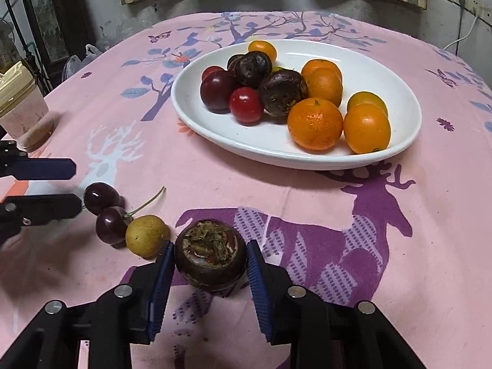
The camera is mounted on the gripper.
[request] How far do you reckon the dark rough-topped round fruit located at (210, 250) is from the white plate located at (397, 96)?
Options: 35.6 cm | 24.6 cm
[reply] 24.6 cm
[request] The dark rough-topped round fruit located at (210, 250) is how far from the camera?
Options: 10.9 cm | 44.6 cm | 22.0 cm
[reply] 10.9 cm
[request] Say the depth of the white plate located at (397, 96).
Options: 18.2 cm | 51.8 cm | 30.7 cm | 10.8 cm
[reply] 18.2 cm
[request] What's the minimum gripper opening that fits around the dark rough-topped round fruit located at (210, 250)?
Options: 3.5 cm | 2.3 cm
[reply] 3.5 cm
